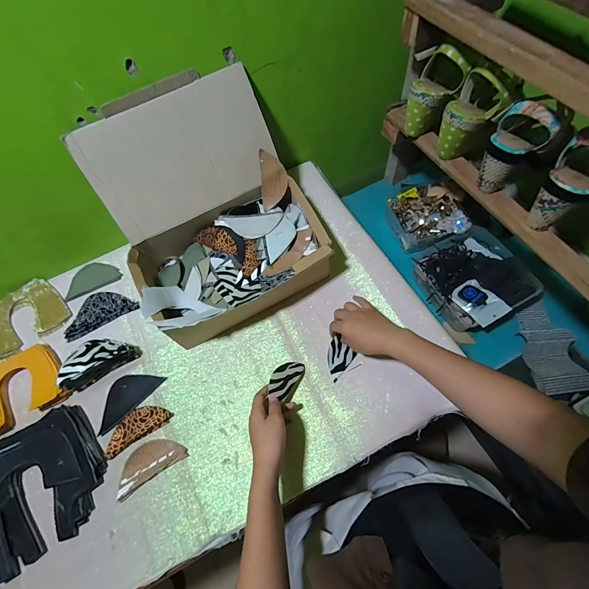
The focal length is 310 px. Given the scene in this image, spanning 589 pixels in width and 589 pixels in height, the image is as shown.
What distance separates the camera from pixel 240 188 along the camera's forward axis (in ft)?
1.938

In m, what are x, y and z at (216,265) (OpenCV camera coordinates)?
(-0.152, -0.056, 0.606)

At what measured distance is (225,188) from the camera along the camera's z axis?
1.924 ft

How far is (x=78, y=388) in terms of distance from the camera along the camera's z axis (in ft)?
1.832

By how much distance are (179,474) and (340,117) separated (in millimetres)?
777

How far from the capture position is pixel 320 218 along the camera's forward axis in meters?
0.670

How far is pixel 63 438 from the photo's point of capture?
0.503 metres

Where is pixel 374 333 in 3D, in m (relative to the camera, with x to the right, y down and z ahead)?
(0.120, 0.059, 0.467)

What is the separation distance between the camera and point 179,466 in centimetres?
50.2

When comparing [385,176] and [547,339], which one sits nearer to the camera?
[547,339]

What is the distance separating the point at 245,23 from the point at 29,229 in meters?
0.556

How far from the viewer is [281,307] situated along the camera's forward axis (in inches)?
24.06

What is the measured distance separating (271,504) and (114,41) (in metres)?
0.642

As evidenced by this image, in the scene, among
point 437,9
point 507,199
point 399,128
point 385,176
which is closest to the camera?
point 437,9

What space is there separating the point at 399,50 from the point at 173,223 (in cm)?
55.4

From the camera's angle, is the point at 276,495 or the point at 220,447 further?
the point at 220,447

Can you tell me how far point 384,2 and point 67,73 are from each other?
0.529 meters

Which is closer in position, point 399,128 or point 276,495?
point 276,495

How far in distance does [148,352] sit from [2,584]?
14.45 inches

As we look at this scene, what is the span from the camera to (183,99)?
516mm

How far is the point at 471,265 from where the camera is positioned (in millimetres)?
678

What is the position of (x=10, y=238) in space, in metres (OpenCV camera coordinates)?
(-0.558, -0.110, 0.613)

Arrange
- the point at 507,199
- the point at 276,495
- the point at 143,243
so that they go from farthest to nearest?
the point at 143,243
the point at 507,199
the point at 276,495
